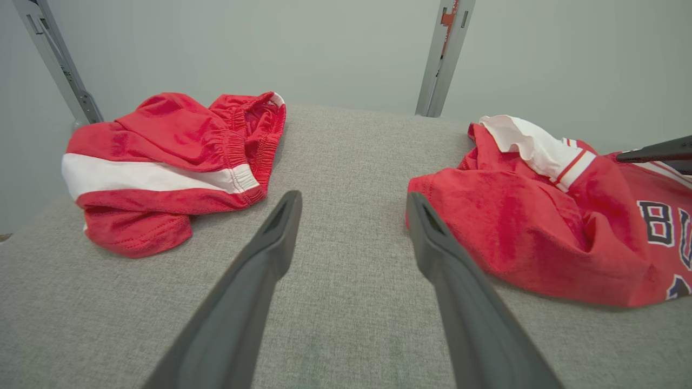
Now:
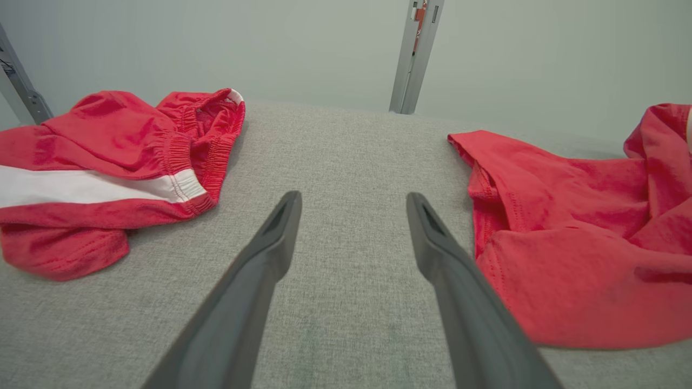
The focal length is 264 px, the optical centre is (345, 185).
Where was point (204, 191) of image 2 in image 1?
[257, 184]
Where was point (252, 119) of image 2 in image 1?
[290, 120]
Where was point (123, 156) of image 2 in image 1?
[186, 151]
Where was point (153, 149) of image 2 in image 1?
[214, 145]
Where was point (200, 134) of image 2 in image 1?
[248, 133]
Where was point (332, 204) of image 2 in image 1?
[369, 200]
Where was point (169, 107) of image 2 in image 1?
[220, 108]
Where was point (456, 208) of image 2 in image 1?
hidden
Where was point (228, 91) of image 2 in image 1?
[271, 94]
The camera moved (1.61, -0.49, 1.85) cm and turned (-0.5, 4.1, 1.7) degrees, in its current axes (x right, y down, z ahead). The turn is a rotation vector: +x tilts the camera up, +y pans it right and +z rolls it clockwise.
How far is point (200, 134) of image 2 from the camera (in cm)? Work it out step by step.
Same point in image 1: (248, 133)
Lens distortion: small
Corrected for the turn = (248, 133) rotated by (0.5, -4.1, -1.7) degrees = (224, 132)
Shift in x = 224 - 200 = 24 px
Pixels from centre = 224 - 345 = -121 px
Depth = (focal length · move right - pixels from centre · move ahead) / shift = (264 · 1.61 - (-121) · 1.85) / 24 = (425.04 - (-223.85)) / 24 = 648.89 / 24 = 27.0 cm
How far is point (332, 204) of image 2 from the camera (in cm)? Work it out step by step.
Same point in image 1: (369, 200)
Lens distortion: small
Corrected for the turn = (369, 200) rotated by (0.5, -4.1, -1.7) degrees = (350, 197)
Shift in x = 350 - 332 = 18 px
Pixels from centre = 350 - 345 = 5 px
Depth = (focal length · move right - pixels from centre · move ahead) / shift = (264 · 1.61 - 5 · 1.85) / 18 = (425.04 - 9.25) / 18 = 415.79 / 18 = 23.1 cm
